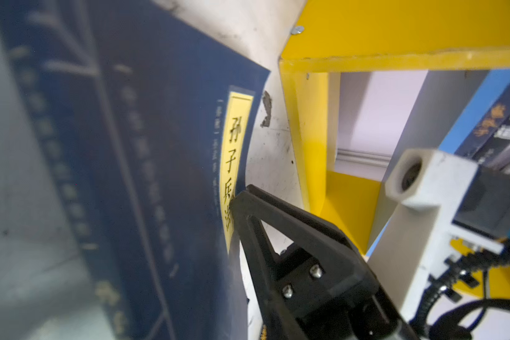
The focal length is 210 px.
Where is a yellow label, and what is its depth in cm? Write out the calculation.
Location: (240, 100)
Edges: (222, 219), (241, 93)
Apparent size = sqrt((241 - 222)**2 + (219 - 93)**2) = 127 px
Real size ~ 7.3 cm
Distance = focal length * real size / apparent size = 210 * 7.3 / 127 = 12.1 cm
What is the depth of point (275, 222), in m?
0.13
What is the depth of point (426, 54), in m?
0.13
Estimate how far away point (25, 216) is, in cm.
6.4
